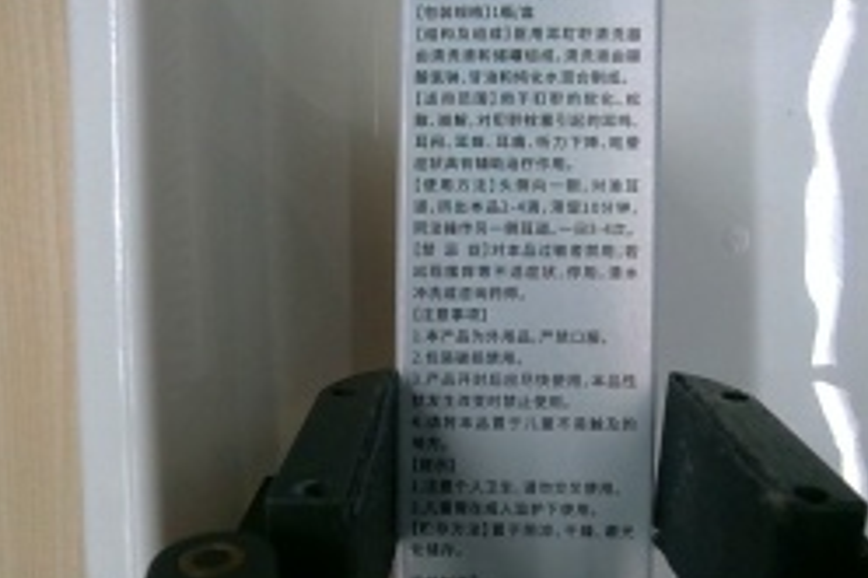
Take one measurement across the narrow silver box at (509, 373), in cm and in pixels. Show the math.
True size ~ 3.1 cm
Endpoints: (402, 373), (651, 375)
Apparent size = sqrt((651 - 402)**2 + (375 - 373)**2) = 249 px
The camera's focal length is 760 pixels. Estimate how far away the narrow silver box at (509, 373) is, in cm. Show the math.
Depth = focal length * true size / apparent size = 760 * 3.1 / 249 = 9.5 cm
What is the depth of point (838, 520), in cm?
6.9
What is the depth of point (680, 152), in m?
0.187
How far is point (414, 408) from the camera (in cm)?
9.4
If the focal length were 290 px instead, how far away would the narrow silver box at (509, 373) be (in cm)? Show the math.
Depth = focal length * true size / apparent size = 290 * 3.1 / 249 = 3.6 cm
